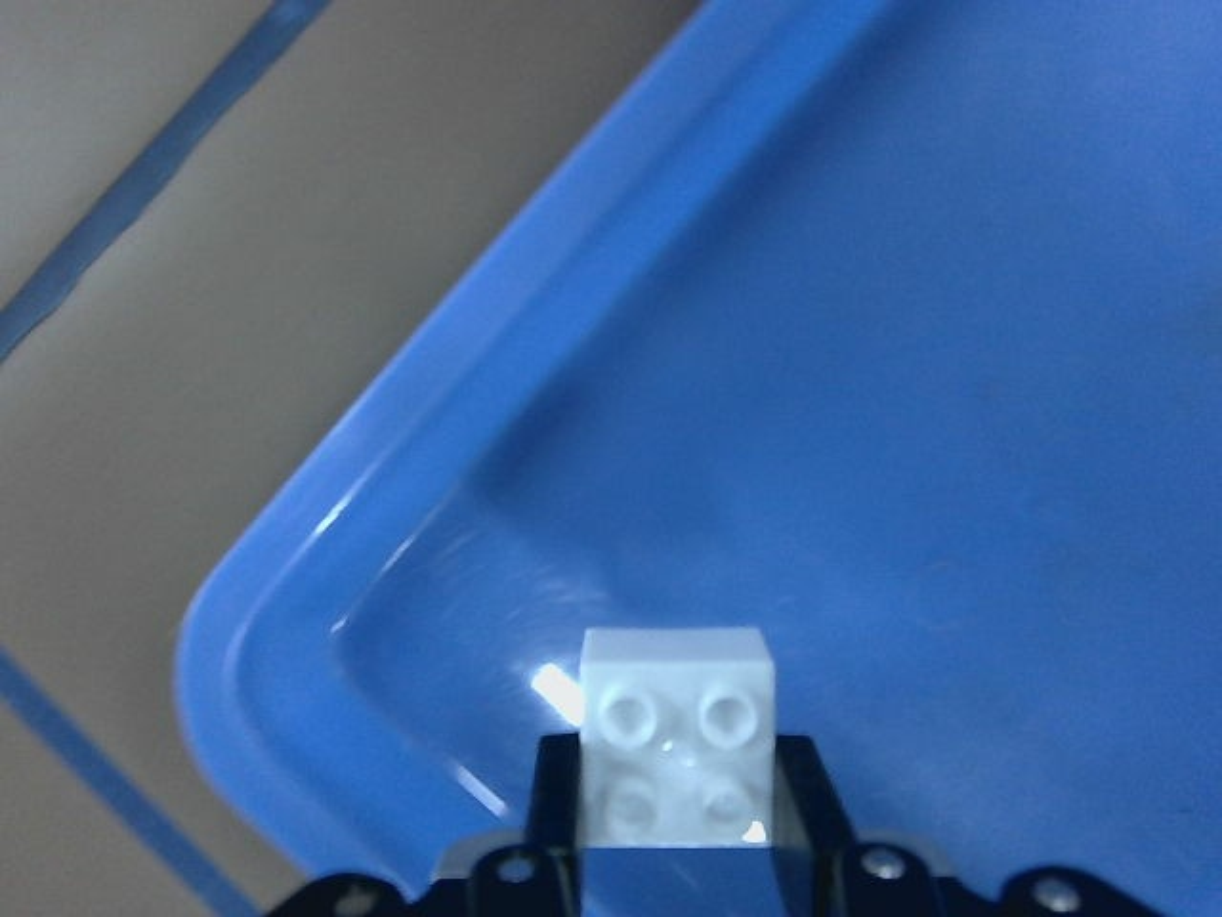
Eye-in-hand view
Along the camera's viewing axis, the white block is 14.6 centimeters out.
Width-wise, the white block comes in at 3.2 centimeters.
